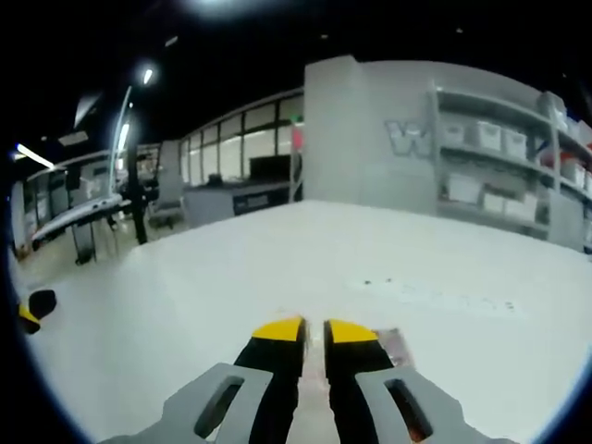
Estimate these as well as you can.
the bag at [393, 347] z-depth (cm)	15
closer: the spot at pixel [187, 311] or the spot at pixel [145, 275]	spot at pixel [187, 311]
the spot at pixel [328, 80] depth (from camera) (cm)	242
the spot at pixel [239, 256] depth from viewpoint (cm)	35
